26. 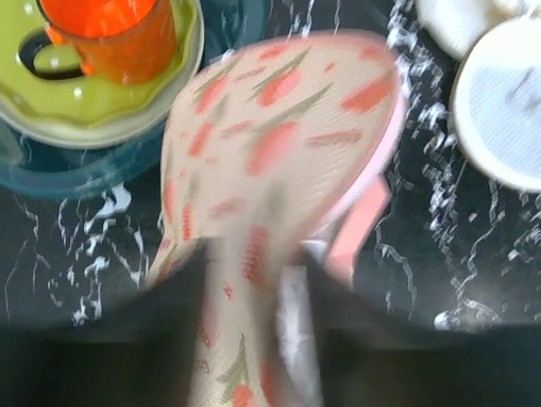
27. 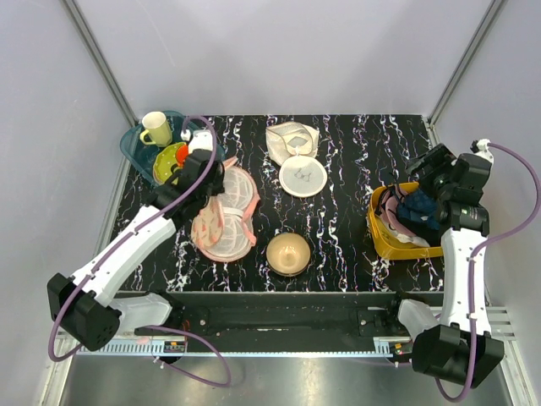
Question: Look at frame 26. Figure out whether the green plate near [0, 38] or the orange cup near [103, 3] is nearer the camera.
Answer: The closer one is the orange cup.

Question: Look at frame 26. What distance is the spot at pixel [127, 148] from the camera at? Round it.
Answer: About 29 centimeters.

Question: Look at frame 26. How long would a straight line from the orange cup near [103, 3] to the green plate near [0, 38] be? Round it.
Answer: Roughly 13 centimeters in a straight line.

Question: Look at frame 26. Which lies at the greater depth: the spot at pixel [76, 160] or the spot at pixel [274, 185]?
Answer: That would be the spot at pixel [76, 160].

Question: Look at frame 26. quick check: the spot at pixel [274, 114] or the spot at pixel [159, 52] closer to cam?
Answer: The spot at pixel [274, 114] is closer.

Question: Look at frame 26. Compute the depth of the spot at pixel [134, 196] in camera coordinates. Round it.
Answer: About 37 centimeters from the camera.

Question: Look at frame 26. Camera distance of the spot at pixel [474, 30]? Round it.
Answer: Its depth is about 39 centimeters.

